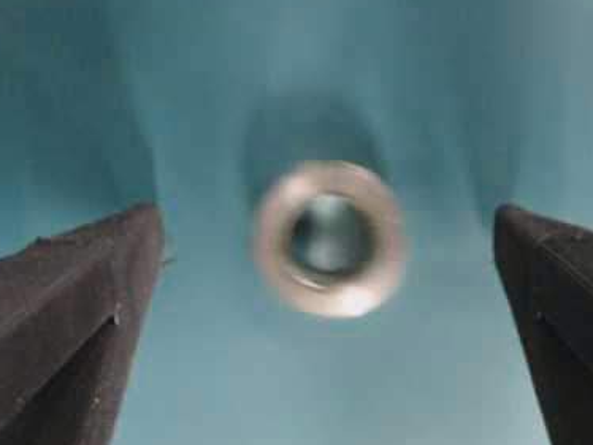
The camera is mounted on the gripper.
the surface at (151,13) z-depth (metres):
0.17
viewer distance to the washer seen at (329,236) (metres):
0.17
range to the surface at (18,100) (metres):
0.17
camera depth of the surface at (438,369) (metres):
0.18
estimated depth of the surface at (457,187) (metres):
0.17
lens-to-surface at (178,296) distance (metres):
0.18
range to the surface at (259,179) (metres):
0.17
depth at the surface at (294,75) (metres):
0.17
